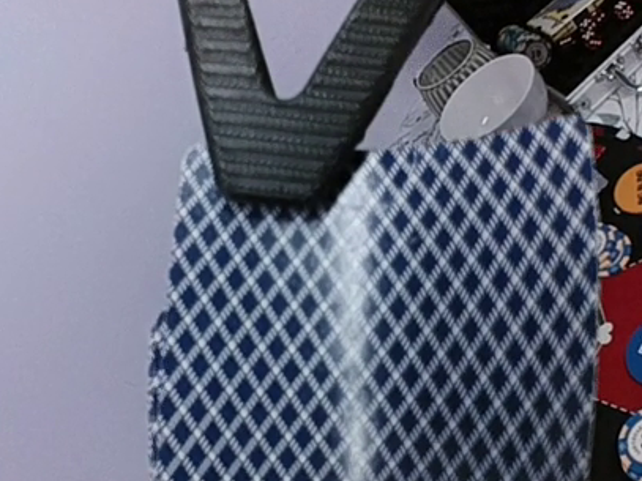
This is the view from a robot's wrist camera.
Taking 8.9 centimetres as the threshold, is pixel <557, 294> beyond it from the camera? (yes/no)
=> No.
What's the z-distance of pixel <257, 71> from the camera? Roughly is fine. Say it as you would aloud.
=> Seven centimetres.
nearer the camera? pixel <202, 218> or pixel <508, 114>
=> Pixel <202, 218>.
